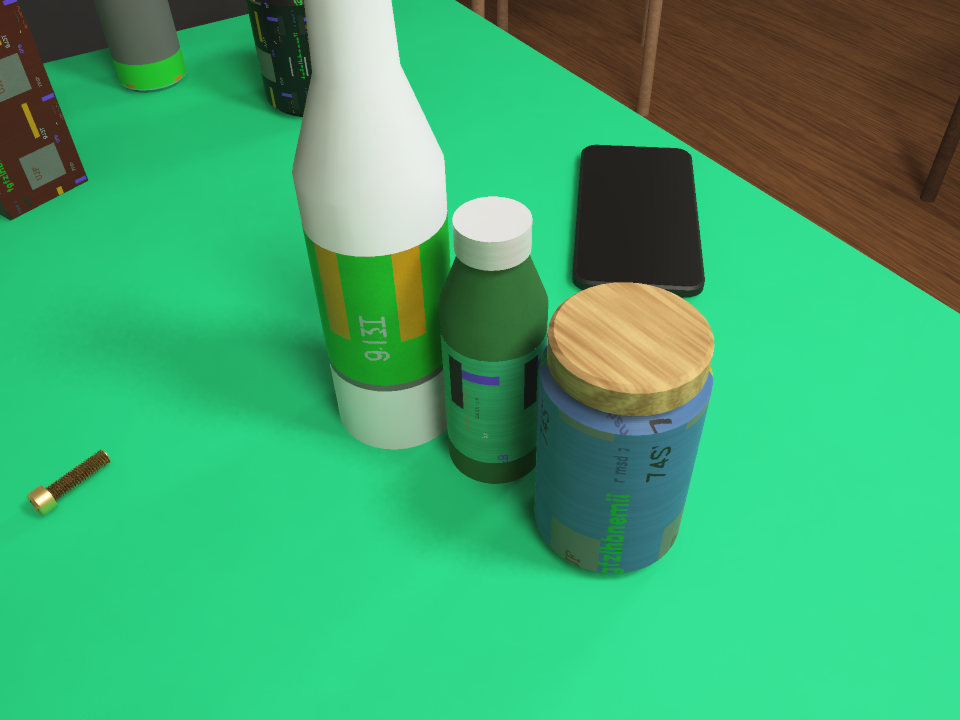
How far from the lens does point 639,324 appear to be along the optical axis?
0.30 metres

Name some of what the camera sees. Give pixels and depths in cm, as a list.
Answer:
- phone [638,219]: 53.2 cm
- jar [619,423]: 29.4 cm

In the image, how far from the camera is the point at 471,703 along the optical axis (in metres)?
0.32

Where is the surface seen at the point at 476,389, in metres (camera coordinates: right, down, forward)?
(-0.001, 0.012, 0.354)

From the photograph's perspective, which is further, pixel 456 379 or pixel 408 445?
pixel 408 445

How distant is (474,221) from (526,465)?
0.417 feet

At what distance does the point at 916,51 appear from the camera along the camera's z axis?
2182 mm

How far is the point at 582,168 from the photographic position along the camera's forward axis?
0.58 metres

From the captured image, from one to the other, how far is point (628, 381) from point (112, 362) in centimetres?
30.3

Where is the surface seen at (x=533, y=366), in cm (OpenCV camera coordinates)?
(2.2, 0.3, 35.2)

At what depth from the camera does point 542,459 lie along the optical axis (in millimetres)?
336

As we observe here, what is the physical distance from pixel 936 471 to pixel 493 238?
242 millimetres

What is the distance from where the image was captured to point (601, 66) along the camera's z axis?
7.082ft

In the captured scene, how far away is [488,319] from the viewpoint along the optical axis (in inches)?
12.96

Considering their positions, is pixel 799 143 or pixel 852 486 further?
pixel 799 143

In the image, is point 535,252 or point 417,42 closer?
point 535,252

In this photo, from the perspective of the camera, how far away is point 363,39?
289mm

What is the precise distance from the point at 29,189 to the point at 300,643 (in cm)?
38.7
